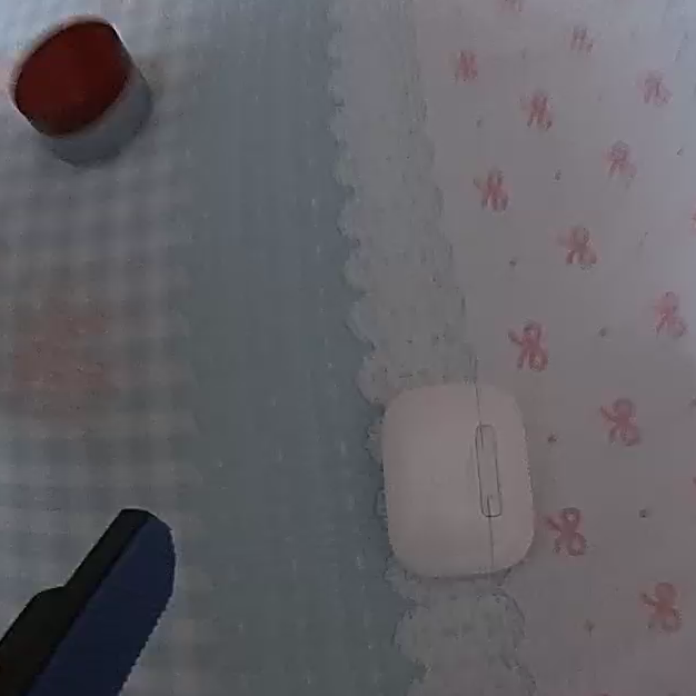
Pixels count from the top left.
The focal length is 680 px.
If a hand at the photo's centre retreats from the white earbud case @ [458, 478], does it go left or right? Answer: Left.
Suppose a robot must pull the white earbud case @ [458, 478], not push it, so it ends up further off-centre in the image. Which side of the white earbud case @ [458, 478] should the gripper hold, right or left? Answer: Right.
